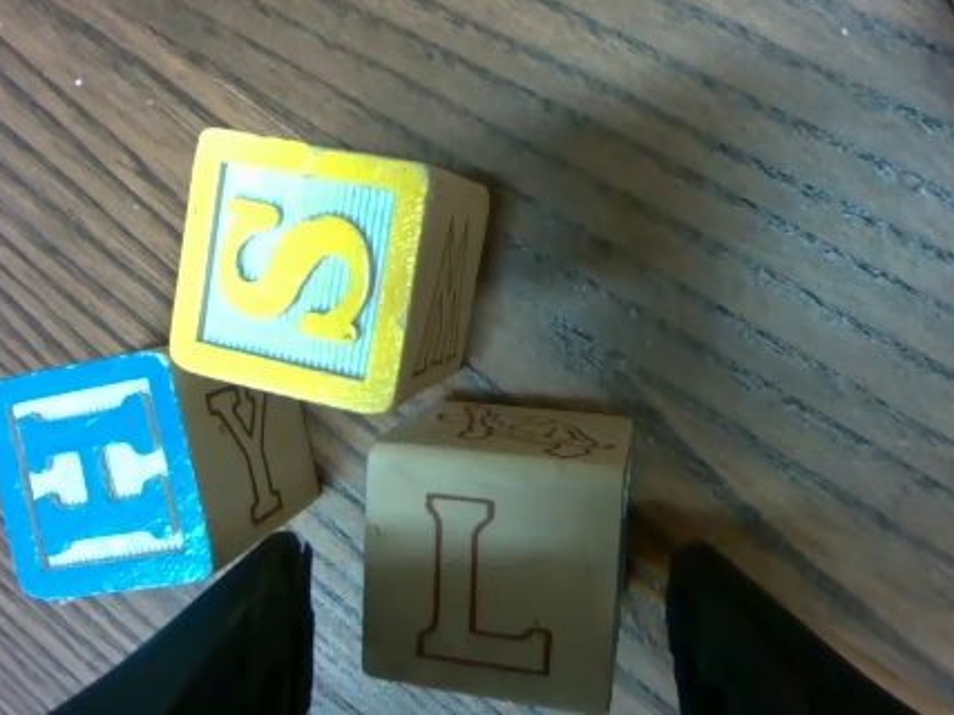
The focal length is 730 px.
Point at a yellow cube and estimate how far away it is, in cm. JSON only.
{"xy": [331, 237], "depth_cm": 8.5}
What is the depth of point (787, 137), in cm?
10.4
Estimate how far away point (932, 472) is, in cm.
10.3
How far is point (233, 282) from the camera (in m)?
0.09
